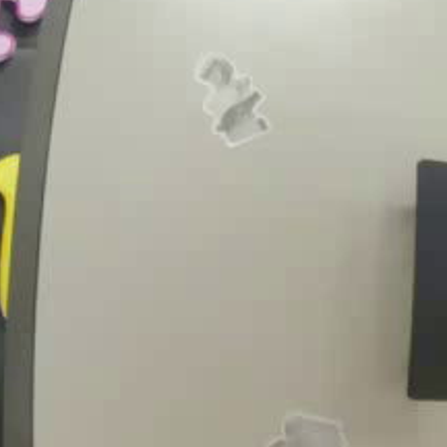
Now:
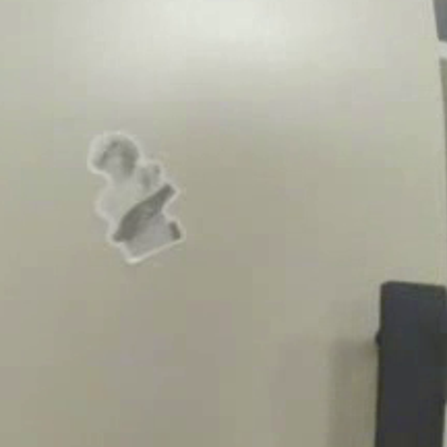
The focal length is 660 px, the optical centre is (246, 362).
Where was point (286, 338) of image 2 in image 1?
[346, 206]
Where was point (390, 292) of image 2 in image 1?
[424, 168]
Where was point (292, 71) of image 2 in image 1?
[348, 10]
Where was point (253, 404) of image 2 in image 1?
[321, 254]
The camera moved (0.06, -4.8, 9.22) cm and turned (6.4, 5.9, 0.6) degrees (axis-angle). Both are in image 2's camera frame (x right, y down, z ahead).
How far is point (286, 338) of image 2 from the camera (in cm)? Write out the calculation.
Same point in image 1: (346, 206)
Lens distortion: too large to triangulate
Estimated depth ≈ 28.0 cm
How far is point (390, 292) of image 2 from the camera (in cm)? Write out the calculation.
Same point in image 1: (424, 168)
Lens distortion: too large to triangulate
Estimated depth ≈ 26.0 cm
